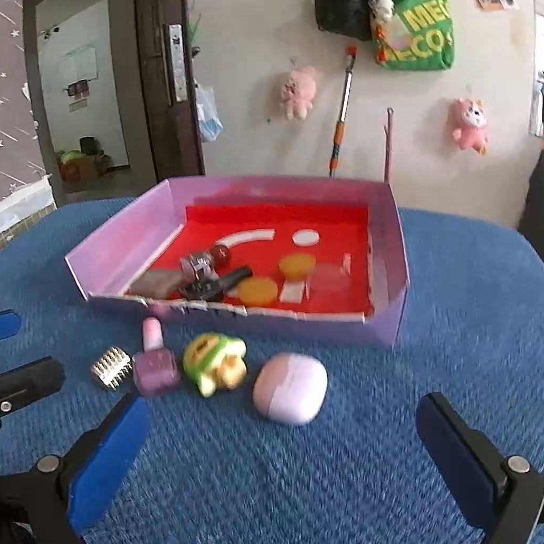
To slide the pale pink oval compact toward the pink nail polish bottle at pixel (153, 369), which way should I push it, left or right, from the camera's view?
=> left
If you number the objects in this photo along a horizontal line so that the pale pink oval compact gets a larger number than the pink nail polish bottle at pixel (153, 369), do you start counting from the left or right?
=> left
